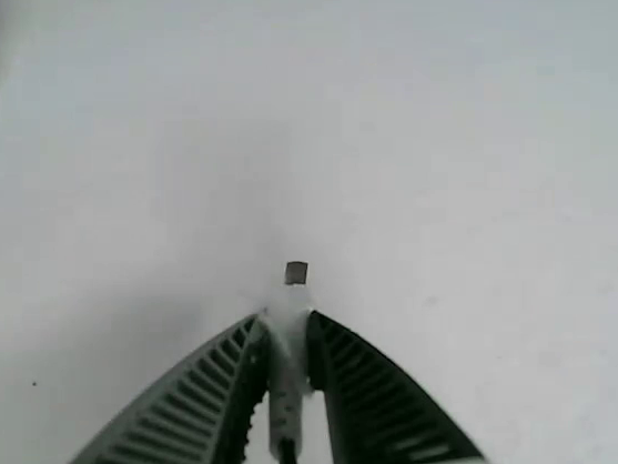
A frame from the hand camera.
depth from camera for the white two-prong plug @ (285, 365)
(in metres) Answer in a sentence.
=> The distance between the lens and the white two-prong plug @ (285, 365) is 0.122 meters.
Pixel (341, 97) is how far from the white two-prong plug @ (285, 365) in metres? Answer in a sentence.
=> A string stretched from the white two-prong plug @ (285, 365) to pixel (341, 97) would measure 0.126 meters.
Pixel (300, 218) further away than pixel (382, 39)? Write 1 for yes and 0 for no.
=> 0
Depth ordering question: pixel (42, 59) in front of pixel (443, 400) relative to the camera? Write 1 for yes and 0 for no.
=> 0
Distance of pixel (8, 432) from the lens in metres? Answer in a sentence.
=> Pixel (8, 432) has a depth from the camera of 0.147 meters.
distance from camera to pixel (341, 97) in metres? Answer in a sentence.
=> The range from the camera to pixel (341, 97) is 0.210 meters.
Is pixel (84, 133) nearer than 0.3 meters to the camera or not? Write 1 for yes and 0 for no.
=> 1
